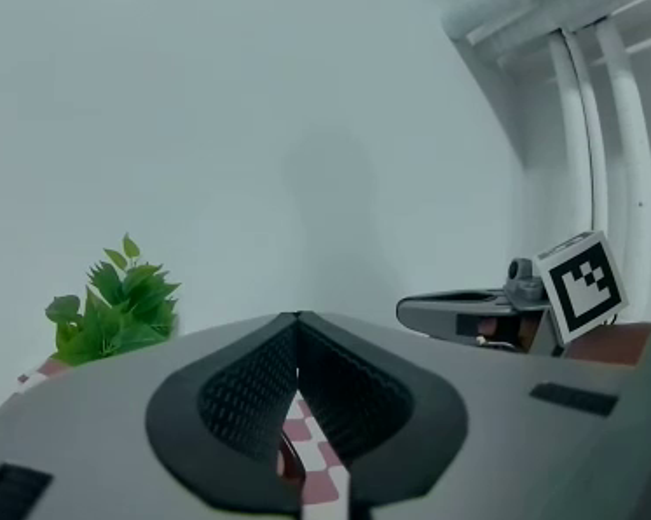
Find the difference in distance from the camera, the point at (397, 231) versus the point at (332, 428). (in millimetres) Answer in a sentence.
The point at (397, 231) sits 621mm further back.
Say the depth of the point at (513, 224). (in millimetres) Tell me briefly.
990mm, roughly.
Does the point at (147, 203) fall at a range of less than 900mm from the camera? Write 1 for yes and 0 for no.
1
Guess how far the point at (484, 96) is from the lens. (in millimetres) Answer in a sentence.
Its depth is about 853mm.
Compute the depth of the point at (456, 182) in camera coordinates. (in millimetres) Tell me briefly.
Estimated at 808mm.
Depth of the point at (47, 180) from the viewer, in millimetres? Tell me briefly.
Roughly 359mm.
